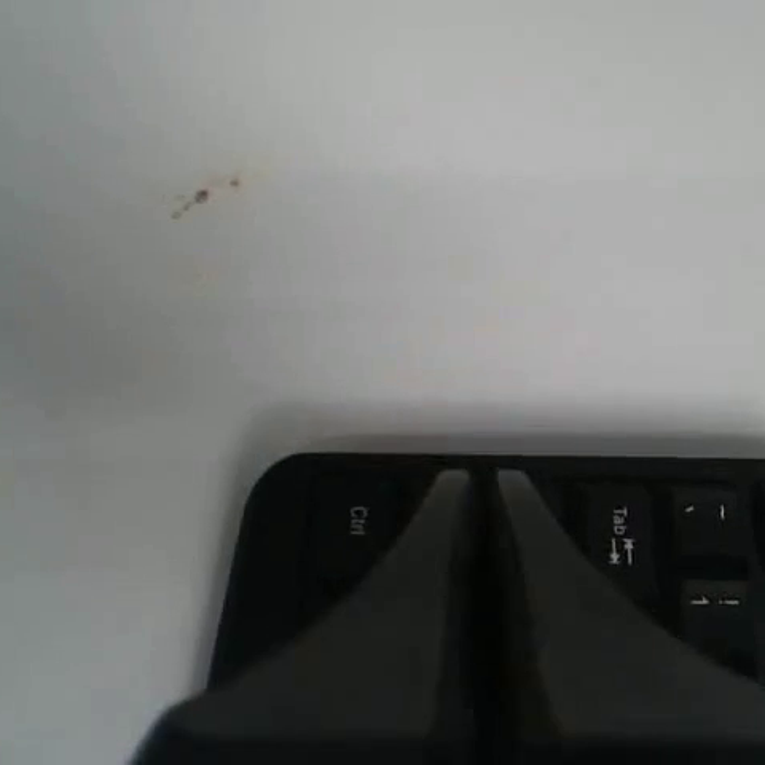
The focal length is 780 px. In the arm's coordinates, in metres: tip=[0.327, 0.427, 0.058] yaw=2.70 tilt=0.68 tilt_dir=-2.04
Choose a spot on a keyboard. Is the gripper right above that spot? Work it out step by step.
Keyboard: pixel (751, 557)
Where the gripper would land: (465, 587)
Gap right in the picture ≈ 0.061 m
Gap up in the picture ≈ 0.007 m
Picture right, in the arm's axes = (cos(yaw), sin(yaw)) = (cos(2.70), sin(2.70)) = (-0.904, 0.427)
Picture up, in the arm's axes = (-sin(yaw), cos(yaw)) = (-0.427, -0.904)
Move = gap right × picture right + gap up × picture up = 0.061 × (-0.904, 0.427) + 0.007 × (-0.427, -0.904) = (-0.058, 0.020) m
Goal = tip + move = (0.327, 0.427) + (-0.058, 0.020) = (0.269, 0.447) m
Distance to move = √((-0.058)² + 0.020²) = 0.061 m
Lined up (within 0.02 m)? 0.061 ≥ 0.02, so no
